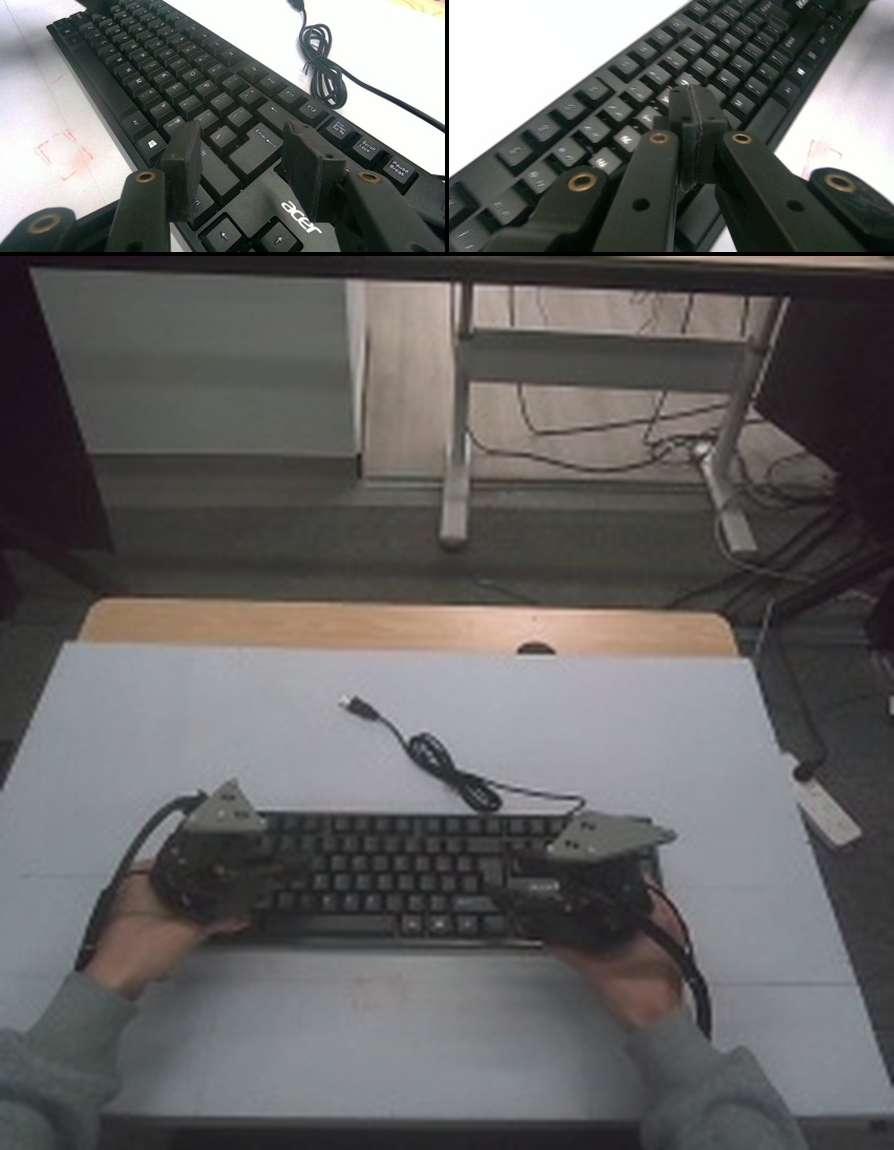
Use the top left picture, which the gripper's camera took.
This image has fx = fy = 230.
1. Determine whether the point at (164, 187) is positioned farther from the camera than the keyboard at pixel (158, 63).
no
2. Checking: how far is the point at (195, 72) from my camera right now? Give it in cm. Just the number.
18.5
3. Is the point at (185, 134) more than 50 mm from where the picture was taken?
yes
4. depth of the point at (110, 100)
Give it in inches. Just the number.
6.9
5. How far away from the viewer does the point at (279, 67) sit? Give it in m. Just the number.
0.220
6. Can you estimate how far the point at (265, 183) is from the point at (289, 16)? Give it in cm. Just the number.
22.9
